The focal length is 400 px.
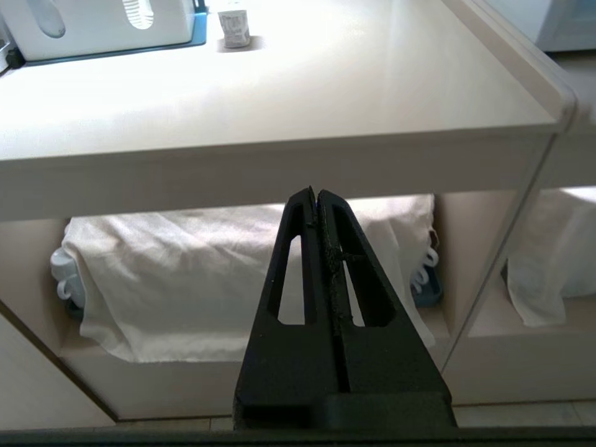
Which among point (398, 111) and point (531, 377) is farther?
point (531, 377)

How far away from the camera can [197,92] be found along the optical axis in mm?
538

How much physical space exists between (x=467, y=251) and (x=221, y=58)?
51.2cm

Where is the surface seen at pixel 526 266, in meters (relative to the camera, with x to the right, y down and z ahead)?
(0.462, 0.088, 0.834)

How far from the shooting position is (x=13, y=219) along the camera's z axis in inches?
20.56

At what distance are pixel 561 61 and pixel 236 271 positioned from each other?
60.4 centimetres

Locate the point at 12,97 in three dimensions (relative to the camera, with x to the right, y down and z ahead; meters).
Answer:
(-0.407, -0.180, 0.559)

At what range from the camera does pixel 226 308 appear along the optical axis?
80.7cm

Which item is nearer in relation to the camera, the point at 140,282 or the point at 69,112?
the point at 69,112

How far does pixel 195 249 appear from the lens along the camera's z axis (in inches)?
30.31

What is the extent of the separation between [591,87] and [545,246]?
38.1 centimetres

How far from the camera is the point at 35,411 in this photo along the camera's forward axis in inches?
37.79

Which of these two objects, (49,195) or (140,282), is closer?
(49,195)

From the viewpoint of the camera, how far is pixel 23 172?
1.510 feet

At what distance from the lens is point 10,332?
699mm

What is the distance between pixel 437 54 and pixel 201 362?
0.707m

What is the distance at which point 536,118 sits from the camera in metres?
0.455
